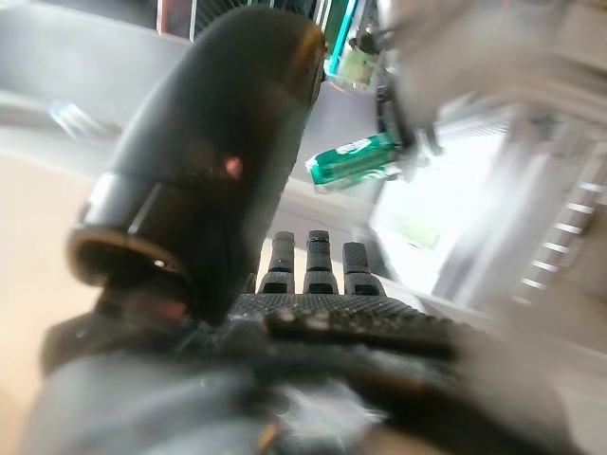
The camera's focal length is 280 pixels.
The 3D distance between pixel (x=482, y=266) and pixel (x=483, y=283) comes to 1.0 inches.
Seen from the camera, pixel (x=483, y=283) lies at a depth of 16.7 inches.
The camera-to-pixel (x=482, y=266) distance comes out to 16.7 inches.
